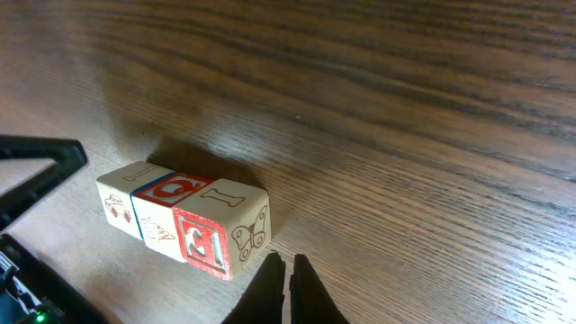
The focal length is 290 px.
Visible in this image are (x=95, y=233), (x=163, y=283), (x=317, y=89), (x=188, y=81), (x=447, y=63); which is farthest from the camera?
(x=95, y=233)

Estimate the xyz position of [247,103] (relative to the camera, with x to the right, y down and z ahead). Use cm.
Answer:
(-1.6, -2.4, 12.3)

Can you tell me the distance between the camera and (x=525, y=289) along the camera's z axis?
9.2 centimetres

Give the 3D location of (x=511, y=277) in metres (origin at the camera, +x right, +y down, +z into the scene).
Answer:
(0.073, 0.037, 0.093)

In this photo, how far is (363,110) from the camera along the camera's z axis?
99mm

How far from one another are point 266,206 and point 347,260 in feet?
0.14

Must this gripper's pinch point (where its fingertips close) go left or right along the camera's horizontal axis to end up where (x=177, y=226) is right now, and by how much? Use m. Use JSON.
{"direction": "left", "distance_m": 0.047}

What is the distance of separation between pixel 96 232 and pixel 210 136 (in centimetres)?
20.0

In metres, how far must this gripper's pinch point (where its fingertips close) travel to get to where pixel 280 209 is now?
0.04

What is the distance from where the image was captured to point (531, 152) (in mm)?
79

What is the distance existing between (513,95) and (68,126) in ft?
0.87

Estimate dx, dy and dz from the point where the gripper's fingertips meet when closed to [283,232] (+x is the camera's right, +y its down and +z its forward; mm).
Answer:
(-1, -1, 44)

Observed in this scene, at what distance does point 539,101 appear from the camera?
7.5 cm

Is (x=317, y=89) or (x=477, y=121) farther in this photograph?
(x=317, y=89)

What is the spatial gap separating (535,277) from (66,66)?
0.26 m

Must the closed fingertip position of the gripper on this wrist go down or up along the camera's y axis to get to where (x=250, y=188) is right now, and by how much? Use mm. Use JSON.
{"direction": "up", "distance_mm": 22}

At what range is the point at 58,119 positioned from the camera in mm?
224

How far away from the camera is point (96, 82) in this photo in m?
0.18

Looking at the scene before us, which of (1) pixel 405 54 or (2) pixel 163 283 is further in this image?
(2) pixel 163 283

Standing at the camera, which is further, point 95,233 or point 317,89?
point 95,233

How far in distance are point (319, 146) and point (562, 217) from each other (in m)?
0.07

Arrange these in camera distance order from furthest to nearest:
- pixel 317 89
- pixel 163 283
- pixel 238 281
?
pixel 163 283 → pixel 238 281 → pixel 317 89

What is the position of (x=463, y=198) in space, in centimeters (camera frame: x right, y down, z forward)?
(5.7, 1.2, 9.2)

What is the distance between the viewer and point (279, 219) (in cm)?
13.7

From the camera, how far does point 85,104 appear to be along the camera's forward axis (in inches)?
7.67

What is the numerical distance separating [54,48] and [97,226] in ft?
0.49

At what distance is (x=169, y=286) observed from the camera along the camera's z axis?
0.740ft
